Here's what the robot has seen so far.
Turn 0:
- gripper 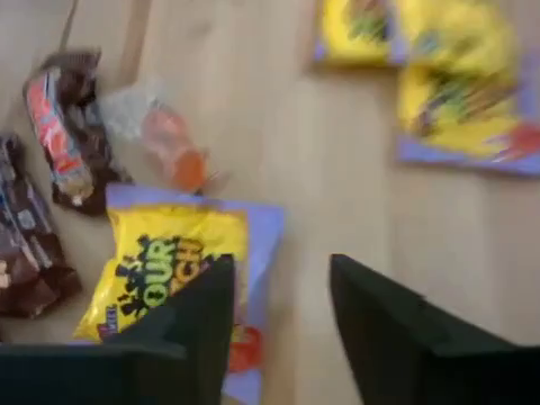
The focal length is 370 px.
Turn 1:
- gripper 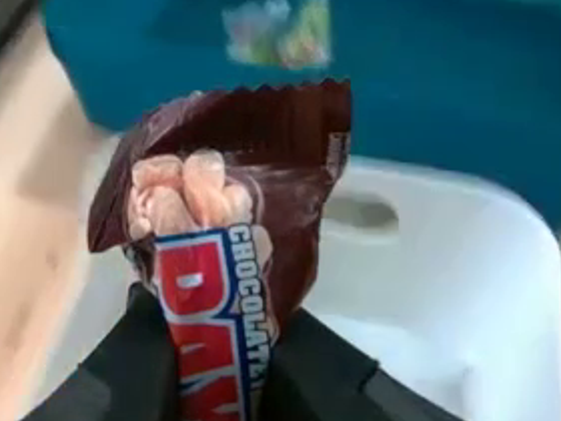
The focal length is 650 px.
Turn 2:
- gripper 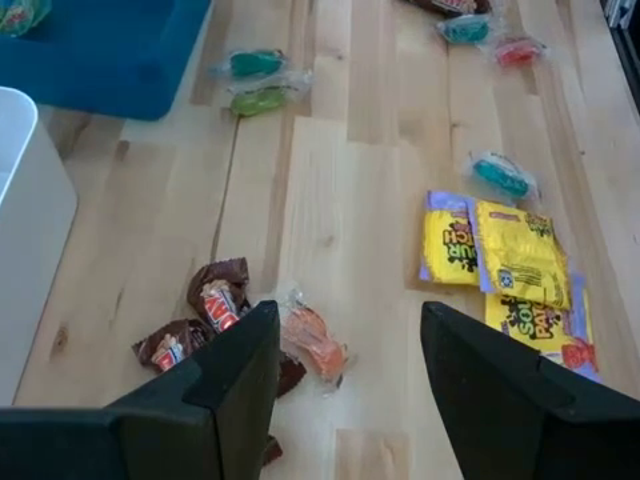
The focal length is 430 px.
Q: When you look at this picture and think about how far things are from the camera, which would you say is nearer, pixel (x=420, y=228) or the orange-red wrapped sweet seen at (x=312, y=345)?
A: The orange-red wrapped sweet seen at (x=312, y=345)
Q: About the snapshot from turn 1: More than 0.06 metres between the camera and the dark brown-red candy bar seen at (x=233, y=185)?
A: Yes
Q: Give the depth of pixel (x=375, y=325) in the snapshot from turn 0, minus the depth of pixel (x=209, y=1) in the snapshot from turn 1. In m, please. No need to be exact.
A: -0.32 metres
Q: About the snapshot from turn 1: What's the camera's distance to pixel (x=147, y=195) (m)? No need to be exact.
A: 0.08 metres
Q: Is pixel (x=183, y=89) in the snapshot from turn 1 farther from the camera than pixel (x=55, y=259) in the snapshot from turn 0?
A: Yes
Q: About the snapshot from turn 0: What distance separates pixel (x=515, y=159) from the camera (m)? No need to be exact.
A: 0.19 metres
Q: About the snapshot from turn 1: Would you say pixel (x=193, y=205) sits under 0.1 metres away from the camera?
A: Yes
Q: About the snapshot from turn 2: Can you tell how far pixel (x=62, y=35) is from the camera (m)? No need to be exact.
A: 0.36 metres
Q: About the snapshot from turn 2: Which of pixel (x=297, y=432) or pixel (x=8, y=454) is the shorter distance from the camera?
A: Pixel (x=8, y=454)
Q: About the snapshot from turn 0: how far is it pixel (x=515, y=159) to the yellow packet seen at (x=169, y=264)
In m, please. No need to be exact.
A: 0.17 metres
